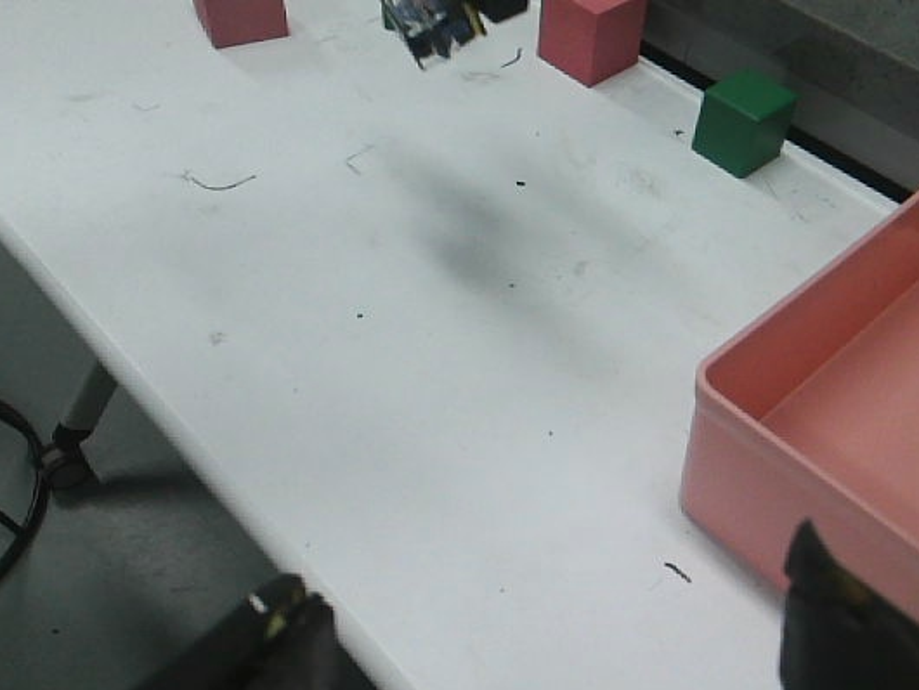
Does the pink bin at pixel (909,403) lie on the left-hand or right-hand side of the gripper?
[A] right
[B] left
[A]
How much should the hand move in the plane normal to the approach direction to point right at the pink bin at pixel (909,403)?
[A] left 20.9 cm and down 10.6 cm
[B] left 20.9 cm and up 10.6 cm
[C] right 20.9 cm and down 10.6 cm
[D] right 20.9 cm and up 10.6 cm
[C]
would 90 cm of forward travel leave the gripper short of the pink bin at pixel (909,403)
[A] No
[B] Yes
[A]
